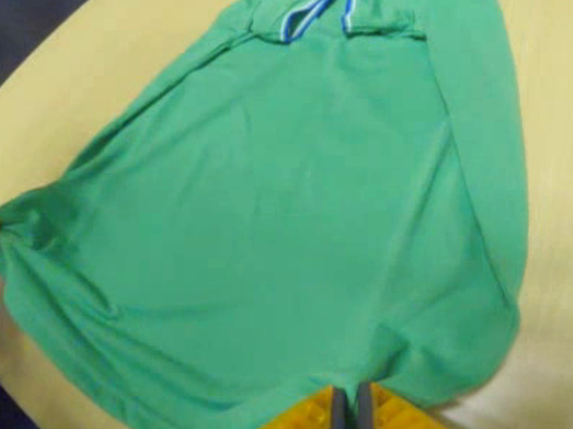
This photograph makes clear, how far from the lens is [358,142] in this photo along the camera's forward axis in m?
0.26

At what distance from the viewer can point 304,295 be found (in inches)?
8.75

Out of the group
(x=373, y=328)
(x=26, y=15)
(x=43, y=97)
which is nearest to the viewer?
(x=373, y=328)

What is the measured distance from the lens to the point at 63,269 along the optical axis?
10.76 inches

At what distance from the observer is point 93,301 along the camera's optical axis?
25.5 centimetres

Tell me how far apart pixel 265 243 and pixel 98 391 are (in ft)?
0.44

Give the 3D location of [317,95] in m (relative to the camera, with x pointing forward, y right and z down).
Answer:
(0.296, 0.019, -0.090)

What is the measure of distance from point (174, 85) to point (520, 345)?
333mm

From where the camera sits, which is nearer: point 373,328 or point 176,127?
point 373,328

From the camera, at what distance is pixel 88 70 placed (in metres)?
0.47

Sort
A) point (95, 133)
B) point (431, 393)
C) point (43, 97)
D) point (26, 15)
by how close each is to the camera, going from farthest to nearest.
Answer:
1. point (26, 15)
2. point (43, 97)
3. point (95, 133)
4. point (431, 393)

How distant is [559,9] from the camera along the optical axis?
26.8 centimetres

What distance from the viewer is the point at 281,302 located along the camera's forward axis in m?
0.22

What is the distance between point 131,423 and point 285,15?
1.129 ft

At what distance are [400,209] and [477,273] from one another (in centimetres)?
5.5

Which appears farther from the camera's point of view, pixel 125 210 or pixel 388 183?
pixel 125 210

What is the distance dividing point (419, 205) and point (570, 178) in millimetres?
82

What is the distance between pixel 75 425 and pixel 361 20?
0.36 m

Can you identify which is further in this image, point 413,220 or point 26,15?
point 26,15

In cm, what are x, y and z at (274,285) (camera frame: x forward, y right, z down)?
(23.1, -0.7, 4.1)

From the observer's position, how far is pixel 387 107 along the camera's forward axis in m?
0.27

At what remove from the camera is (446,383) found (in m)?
0.17

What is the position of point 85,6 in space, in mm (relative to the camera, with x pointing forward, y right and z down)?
(647, -353, -385)
